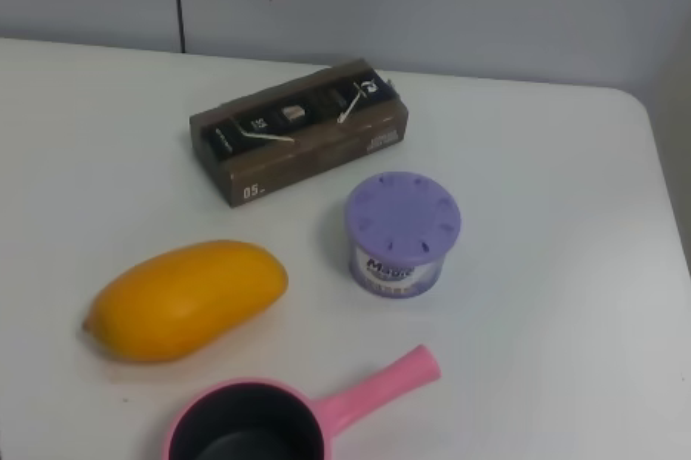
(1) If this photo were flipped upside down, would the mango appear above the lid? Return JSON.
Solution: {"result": "yes"}
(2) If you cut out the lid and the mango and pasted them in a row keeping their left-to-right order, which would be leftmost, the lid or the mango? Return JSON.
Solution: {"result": "the mango"}
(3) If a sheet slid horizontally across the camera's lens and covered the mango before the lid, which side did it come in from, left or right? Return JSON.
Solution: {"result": "left"}
